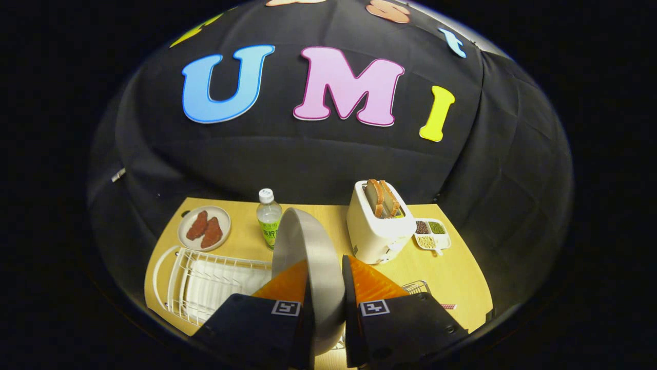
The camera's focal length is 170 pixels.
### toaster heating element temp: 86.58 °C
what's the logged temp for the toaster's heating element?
86.58 °C

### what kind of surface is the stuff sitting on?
a light wood tabletop

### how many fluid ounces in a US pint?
16 fl oz

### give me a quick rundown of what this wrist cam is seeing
A fisheye view of a light wood table with a plate of brown food, a bottle, a white toaster holding bread, a divided dish and a white wire rack. The gripper is holding a grey rounded object in front of the camera. Behind the table is a black cloth backdrop with big colourful letters on it.

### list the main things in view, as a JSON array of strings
["plate of brown food", "bottle", "toaster", "bread", "divided dish", "wire rack", "table", "black cloth backdrop", "colourful letters", "grey rounded object", "gripper fingers"]

### What depth would a depth sensor at the camera report for the white toaster @ (x=377, y=226)? Tell me briefly.
Its depth is about 34.4 cm.

### I need to know: is the surface at (x=244, y=293) nearer the camera than the desk @ (x=451, y=277) is? (yes/no)
Yes

